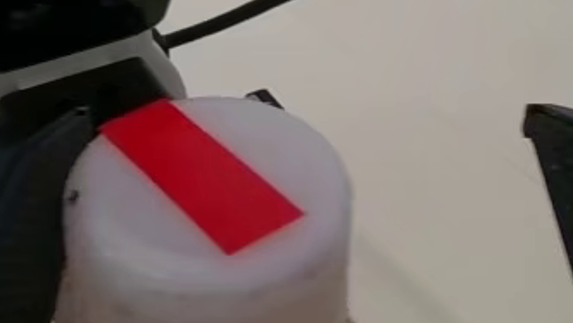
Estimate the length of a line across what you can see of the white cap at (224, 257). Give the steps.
True size ≈ 3.7 cm
Endpoints: (67, 250), (345, 264)
Size in the image = √((345 - 67)² + (264 - 250)²) = 278 px
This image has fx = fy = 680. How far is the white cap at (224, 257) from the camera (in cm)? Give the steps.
Distance = focal length × true size / size in the image = 680 × 3.7 / 278 = 9.1 cm
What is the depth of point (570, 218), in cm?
9.1
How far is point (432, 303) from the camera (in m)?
0.28
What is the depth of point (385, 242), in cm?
30.9
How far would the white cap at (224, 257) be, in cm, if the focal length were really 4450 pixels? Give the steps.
Distance = focal length × true size / size in the image = 4450 × 3.7 / 278 = 59.2 cm
